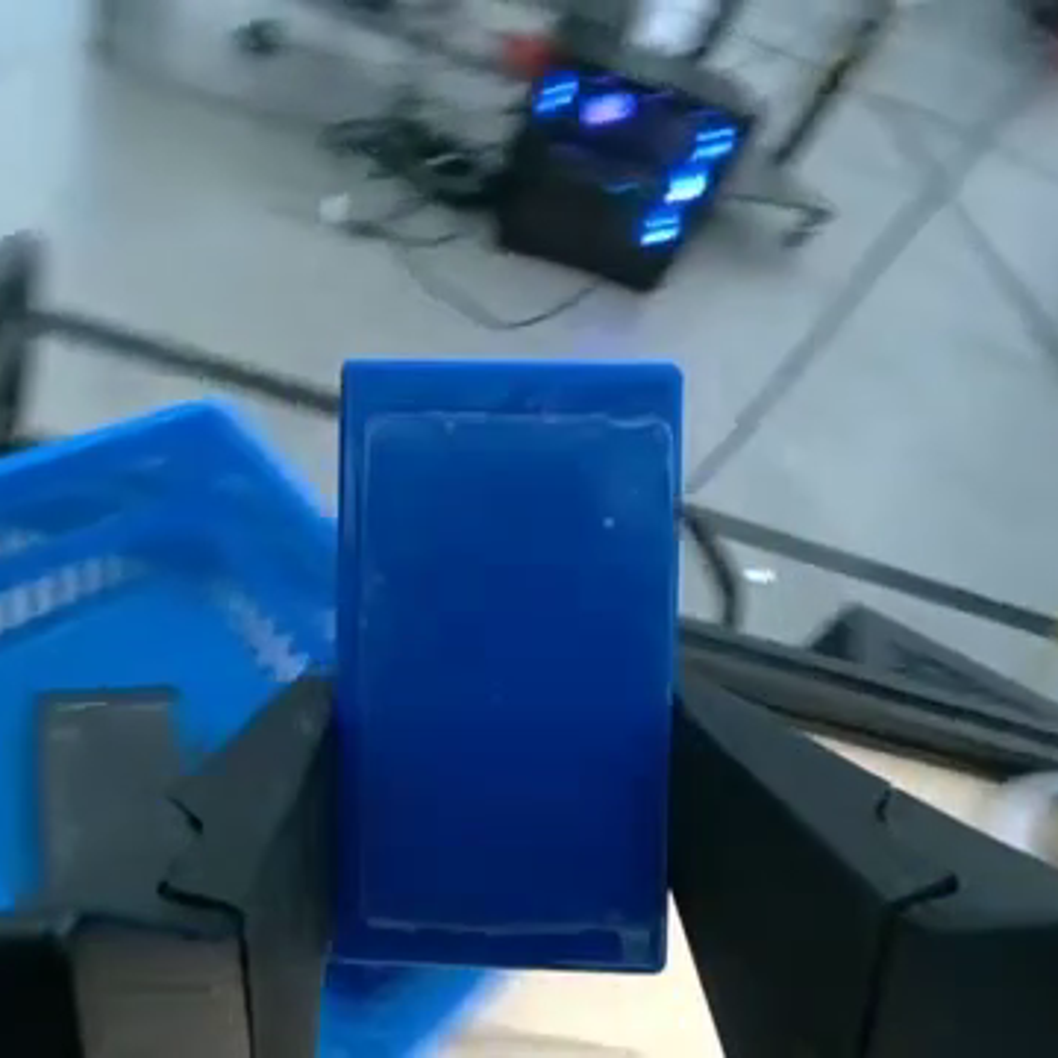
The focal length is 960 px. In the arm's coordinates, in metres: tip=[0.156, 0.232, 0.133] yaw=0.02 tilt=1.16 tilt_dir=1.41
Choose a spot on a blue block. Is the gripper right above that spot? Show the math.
Blue block: at (509, 662)
Spot straight below the gripper: (486, 705)
Error right in the image ≈ -0.005 m (as if seen from straight overhead; perspective puts the point's pixel right of the landing spot)
Error up in the image ≈ -0.007 m (as if seen from straight overhead; perspective puts the point's pixel above the landing spot)
Image right, in the arm's axes = (cos(yaw), sin(yaw)) = (cos(0.02), sin(0.02)) = (1.000, 0.020)
Image up, in the arm's axes = (-sin(yaw), cos(yaw)) = (-0.020, 1.000)
Move = error right × image right + error up × image up = -0.005 × (1.000, 0.020) + (-0.007) × (-0.020, 1.000) = (-0.005, -0.007) m
Target = tip + move = (0.156, 0.232) + (-0.005, -0.007) = (0.151, 0.225) m
Distance to move = √((-0.005)² + (-0.007)²) = 0.009 m
Lined up (within 0.02 m)? 0.009 < 0.02, so yes
